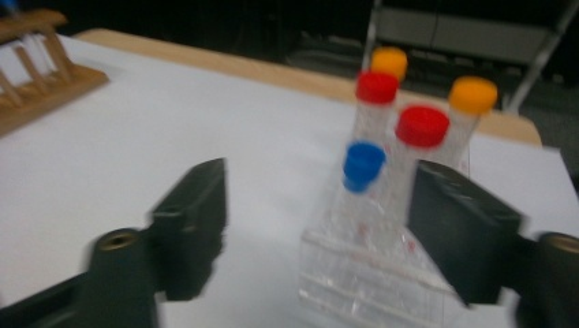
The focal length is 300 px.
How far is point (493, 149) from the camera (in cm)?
30.6
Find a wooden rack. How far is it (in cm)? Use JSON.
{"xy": [30, 99], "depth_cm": 34.6}
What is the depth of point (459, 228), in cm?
7.1
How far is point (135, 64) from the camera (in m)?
0.451
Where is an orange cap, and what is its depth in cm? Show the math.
Pixel: (388, 58)
Edges: (372, 57), (406, 66)
Apparent span = √((406 - 372)² + (66 - 57)²) = 35 px
Actual span ≈ 2.2 cm
Distance = focal length · actual span / apparent span = 300 · 2.2 / 35 = 18.9 cm
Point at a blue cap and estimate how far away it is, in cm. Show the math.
Pixel: (365, 161)
Edges: (349, 188), (372, 143)
Apparent span = √((372 - 349)² + (188 - 143)²) = 51 px
Actual span ≈ 2.1 cm
Distance = focal length · actual span / apparent span = 300 · 2.1 / 51 = 12.4 cm
